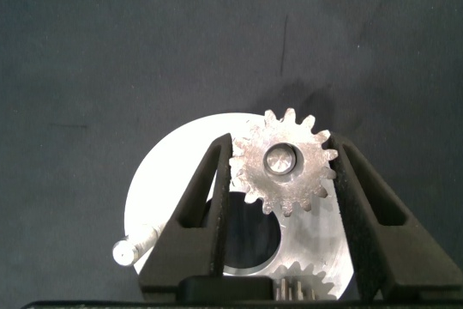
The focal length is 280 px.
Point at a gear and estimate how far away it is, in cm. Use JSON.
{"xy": [279, 161], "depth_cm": 11.1}
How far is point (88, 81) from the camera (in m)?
0.163
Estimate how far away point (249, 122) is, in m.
0.105
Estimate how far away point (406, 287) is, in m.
0.062
